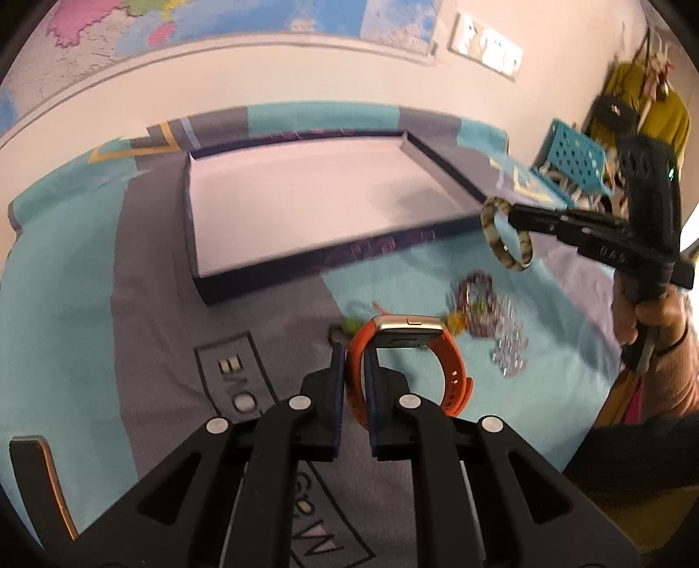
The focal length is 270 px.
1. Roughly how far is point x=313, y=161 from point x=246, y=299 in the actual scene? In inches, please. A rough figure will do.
It's about 8 in.
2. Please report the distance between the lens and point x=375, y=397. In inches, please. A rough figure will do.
About 3 in from the camera.
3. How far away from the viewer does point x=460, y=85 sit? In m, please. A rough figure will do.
Depth: 0.41 m.
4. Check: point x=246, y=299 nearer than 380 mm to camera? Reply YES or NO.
YES
